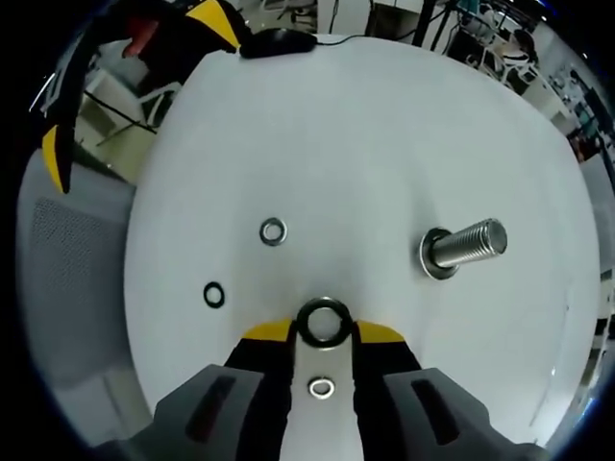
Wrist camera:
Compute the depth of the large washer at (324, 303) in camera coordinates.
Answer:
4.8 inches
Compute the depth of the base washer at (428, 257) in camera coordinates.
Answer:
4.5 inches
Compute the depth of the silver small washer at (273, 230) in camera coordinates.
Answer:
5.4 inches
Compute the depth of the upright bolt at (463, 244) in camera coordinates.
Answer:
3.3 inches
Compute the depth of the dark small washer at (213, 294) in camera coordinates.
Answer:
5.0 inches
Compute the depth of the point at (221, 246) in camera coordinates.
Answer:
5.3 inches
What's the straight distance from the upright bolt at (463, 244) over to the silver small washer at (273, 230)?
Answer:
4.6 inches
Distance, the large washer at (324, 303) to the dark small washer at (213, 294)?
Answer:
3.0 inches
